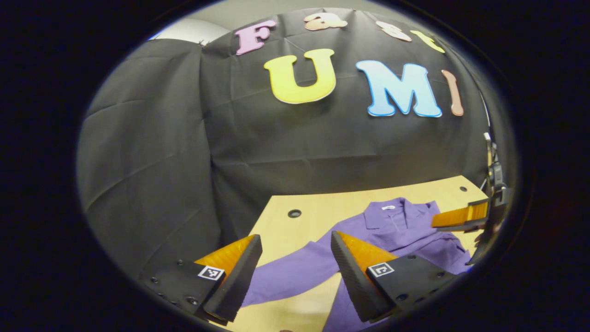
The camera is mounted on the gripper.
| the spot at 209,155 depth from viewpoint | 85.9 cm |
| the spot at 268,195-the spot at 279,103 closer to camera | the spot at 279,103 |
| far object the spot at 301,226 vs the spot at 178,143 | the spot at 178,143 |
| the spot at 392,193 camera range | 58.3 cm |
